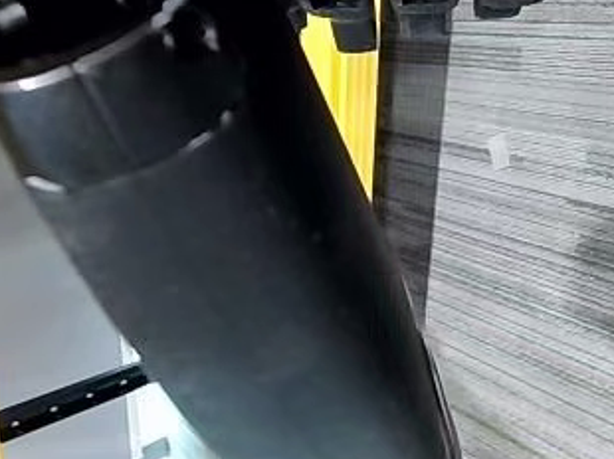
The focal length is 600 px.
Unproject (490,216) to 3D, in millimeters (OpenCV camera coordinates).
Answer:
(242, -18, 764)

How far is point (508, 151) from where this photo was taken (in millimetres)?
725

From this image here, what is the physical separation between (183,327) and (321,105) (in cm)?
3.1

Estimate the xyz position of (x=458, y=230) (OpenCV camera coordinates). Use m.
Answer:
(0.211, 0.000, 0.808)

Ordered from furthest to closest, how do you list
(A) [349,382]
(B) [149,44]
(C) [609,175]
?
(C) [609,175] → (A) [349,382] → (B) [149,44]

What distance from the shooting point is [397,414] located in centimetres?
8.8

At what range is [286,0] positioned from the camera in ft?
0.321

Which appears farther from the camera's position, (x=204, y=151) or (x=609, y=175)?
(x=609, y=175)

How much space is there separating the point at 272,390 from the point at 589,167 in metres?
0.661

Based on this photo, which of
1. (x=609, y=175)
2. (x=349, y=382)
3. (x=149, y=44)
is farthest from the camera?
(x=609, y=175)

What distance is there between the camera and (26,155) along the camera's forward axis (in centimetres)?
6.1

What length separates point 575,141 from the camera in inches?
25.75

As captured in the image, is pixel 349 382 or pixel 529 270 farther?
pixel 529 270

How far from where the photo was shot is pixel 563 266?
0.694 metres

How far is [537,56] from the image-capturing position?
0.670m

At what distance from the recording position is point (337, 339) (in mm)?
77

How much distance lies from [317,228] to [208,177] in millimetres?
14

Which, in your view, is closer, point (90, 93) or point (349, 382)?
point (90, 93)

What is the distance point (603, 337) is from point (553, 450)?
177 mm

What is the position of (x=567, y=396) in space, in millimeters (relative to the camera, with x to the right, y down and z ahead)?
(323, 206, 721)

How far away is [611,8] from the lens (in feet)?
1.953

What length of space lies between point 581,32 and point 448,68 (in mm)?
186
